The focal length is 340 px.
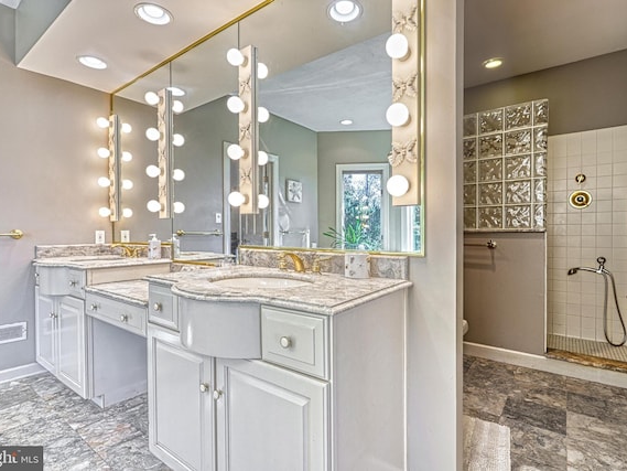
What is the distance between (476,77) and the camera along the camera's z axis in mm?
2964

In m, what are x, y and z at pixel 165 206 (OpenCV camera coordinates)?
(-1.08, -0.21, 2.53)

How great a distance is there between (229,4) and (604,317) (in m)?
3.57

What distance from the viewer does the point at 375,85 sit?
153 centimetres

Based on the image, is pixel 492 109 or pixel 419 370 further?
pixel 492 109

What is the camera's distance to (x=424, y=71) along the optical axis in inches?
53.4

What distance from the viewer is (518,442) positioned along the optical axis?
1726mm

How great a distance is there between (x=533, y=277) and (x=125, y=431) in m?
2.94

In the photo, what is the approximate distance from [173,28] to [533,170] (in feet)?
8.78

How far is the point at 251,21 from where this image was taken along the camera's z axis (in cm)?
193

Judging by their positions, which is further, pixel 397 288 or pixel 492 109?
pixel 492 109

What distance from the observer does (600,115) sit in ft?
8.90

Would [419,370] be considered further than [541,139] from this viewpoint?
No

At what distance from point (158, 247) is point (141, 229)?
0.38 meters

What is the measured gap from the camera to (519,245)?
2.69 meters

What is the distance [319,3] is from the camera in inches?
67.2

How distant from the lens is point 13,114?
2.52 metres

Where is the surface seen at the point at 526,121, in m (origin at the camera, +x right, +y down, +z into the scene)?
(1.64, -0.87, 2.60)

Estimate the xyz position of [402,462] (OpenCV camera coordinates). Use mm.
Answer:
(364, 923, 1382)

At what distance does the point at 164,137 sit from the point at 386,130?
176 centimetres

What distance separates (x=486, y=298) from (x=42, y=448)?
10.1ft

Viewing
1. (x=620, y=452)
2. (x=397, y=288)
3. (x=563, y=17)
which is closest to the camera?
(x=397, y=288)

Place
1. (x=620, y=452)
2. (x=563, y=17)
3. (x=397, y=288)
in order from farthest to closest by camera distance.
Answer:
(x=563, y=17) > (x=620, y=452) > (x=397, y=288)
